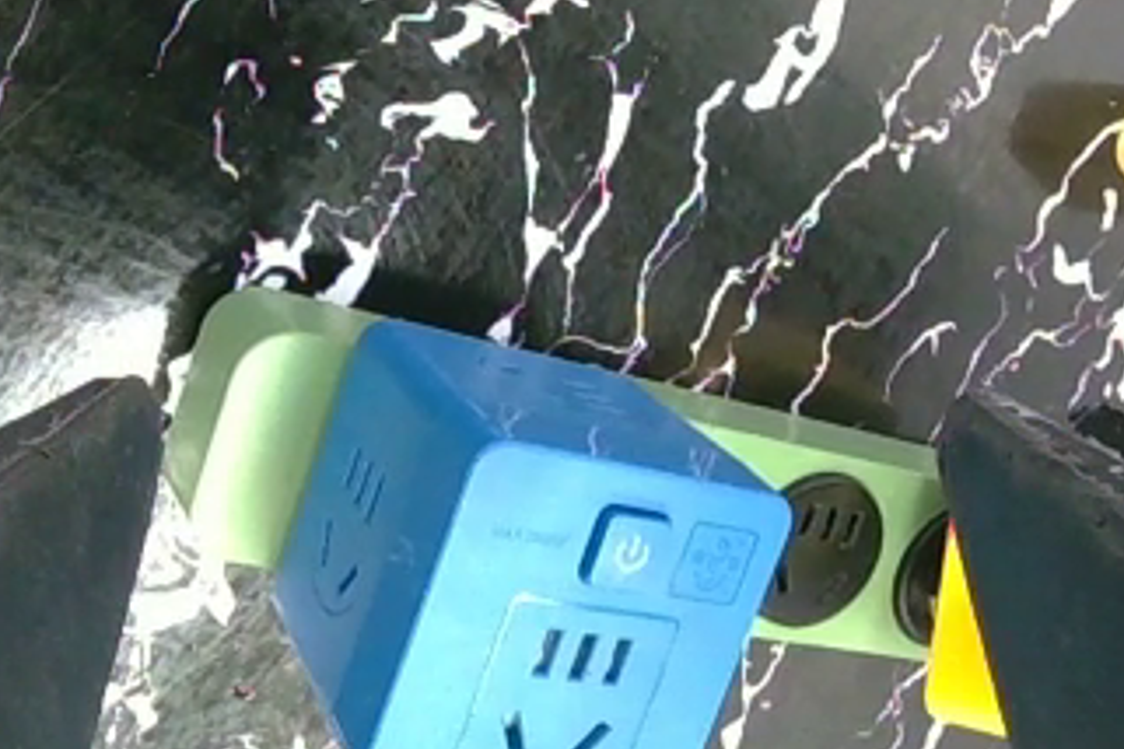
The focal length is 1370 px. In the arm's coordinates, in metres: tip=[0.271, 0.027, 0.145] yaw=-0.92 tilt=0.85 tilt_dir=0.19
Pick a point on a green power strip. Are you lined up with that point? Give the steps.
Green power strip: at (271, 351)
Where the gripper would land if lowered vertically: (248, 266)
Gap right in the image ≈ -0.003 m
Gap up in the image ≈ -0.011 m
Image right, in the arm's axes = (cos(yaw), sin(yaw)) = (cos(-0.92), sin(-0.92)) = (0.606, -0.796)
Image up, in the arm's axes = (-sin(yaw), cos(yaw)) = (0.796, 0.606)
Move = gap right * image right + gap up * image up = -0.003 * (0.606, -0.796) + (-0.011) * (0.796, 0.606) = (-0.011, -0.004) m
Goal = tip + move = (0.271, 0.027) + (-0.011, -0.004) = (0.260, 0.023) m
Length of the move = sqrt((-0.011)^2 + (-0.004)^2) = 0.012 m
Lined up (within 0.02 m)? 0.012 < 0.02, so yes
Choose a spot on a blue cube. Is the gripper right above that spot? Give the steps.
Blue cube: at (530, 561)
Where the gripper would land if lowered vertically: (248, 266)
Gap right in the image ≈ 0.020 m
Gap up in the image ≈ -0.034 m
Image right, in the arm's axes = (cos(yaw), sin(yaw)) = (cos(-0.92), sin(-0.92)) = (0.606, -0.796)
Image up, in the arm's axes = (-sin(yaw), cos(yaw)) = (0.796, 0.606)
Move = gap right * image right + gap up * image up = 0.020 * (0.606, -0.796) + (-0.034) * (0.796, 0.606) = (-0.015, -0.037) m
Goal = tip + move = (0.271, 0.027) + (-0.015, -0.037) = (0.256, -0.010) m
Length of the move = sqrt((-0.015)^2 + (-0.037)^2) = 0.040 m
Lined up (within 0.02 m)? 0.040 >= 0.02, so no
